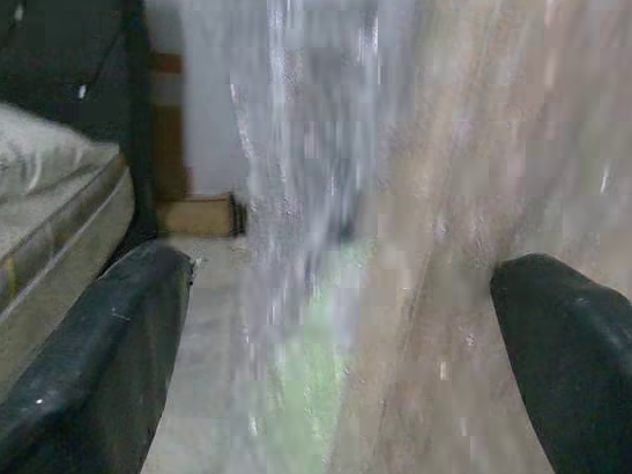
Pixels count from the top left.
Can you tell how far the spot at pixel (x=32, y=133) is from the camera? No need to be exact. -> about 93 centimetres
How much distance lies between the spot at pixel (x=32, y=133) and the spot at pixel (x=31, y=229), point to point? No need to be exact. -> about 21 centimetres
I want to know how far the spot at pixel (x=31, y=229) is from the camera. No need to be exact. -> about 84 centimetres
